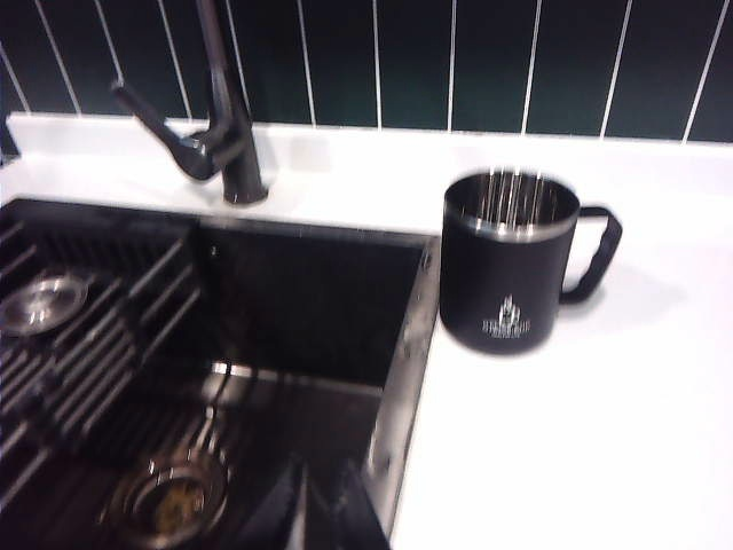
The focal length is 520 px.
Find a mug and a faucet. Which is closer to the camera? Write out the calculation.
Mug: at (538, 212), depth ≈ 36.8 cm
Faucet: at (222, 148), depth ≈ 50.4 cm
Depths: 36.8 < 50.4
Closer: mug
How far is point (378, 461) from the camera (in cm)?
30.2
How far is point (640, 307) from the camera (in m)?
0.409
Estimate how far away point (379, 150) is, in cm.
58.7
